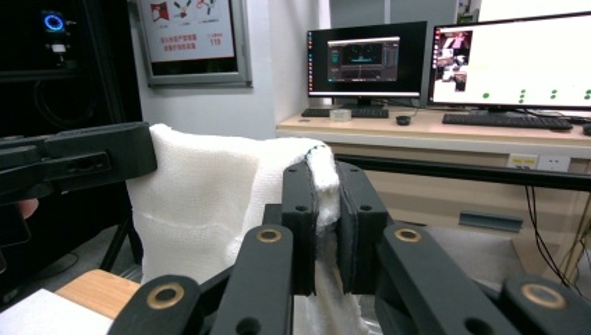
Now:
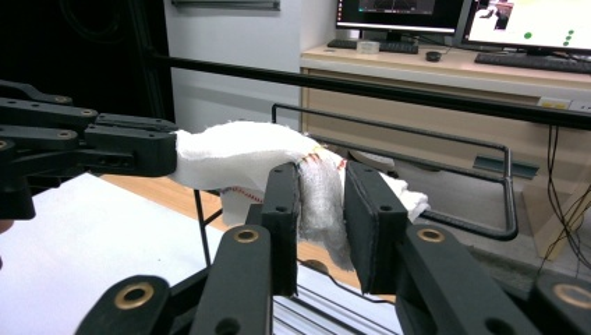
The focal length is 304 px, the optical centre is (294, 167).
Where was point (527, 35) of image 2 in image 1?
[485, 95]
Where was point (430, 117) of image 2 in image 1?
[408, 178]
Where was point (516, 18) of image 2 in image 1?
[472, 82]
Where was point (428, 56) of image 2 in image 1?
[398, 120]
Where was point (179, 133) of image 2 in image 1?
moved
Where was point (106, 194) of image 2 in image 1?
[62, 317]
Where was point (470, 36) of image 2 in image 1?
[434, 98]
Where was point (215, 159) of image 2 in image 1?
moved
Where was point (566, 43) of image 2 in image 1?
[521, 101]
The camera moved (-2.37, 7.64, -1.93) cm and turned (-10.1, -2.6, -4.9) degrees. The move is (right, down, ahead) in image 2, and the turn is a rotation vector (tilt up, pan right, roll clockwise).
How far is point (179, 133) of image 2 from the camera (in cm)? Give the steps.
In image 1: it moved, so can't triangulate
Estimated depth ≈ 16.3 cm
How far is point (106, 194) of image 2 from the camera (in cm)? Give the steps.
In image 1: (62, 317)
Lens distortion: small
Corrected for the turn = (62, 317) rotated by (10.1, 2.6, 4.9) degrees = (87, 234)
Shift in y = 234 - 194 = 40 px
Pixels from centre = 234 - 167 = 67 px
Depth = (focal length · move down - pixels from centre · move ahead) / shift = (304 · 7.64 - 67 · (-1.93)) / 40 = (2322.56 - (-129.31)) / 40 = 2451.87 / 40 = 61.3 cm
